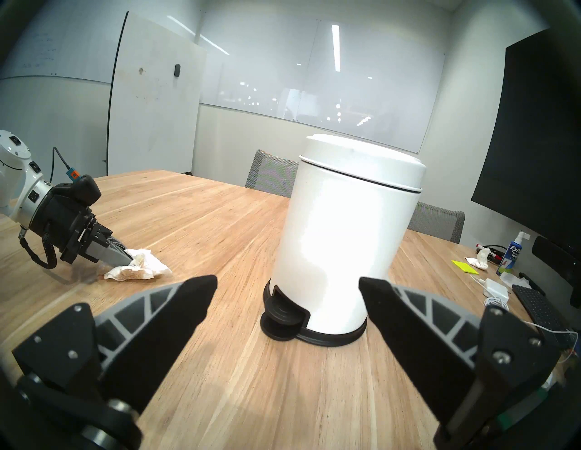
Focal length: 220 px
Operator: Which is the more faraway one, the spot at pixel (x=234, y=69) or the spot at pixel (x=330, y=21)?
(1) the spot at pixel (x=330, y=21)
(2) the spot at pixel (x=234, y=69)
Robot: 2
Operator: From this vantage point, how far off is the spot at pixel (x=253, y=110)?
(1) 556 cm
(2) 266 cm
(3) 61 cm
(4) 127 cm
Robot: 2
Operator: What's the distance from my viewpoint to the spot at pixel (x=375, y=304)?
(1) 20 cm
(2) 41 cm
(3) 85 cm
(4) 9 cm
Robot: 4
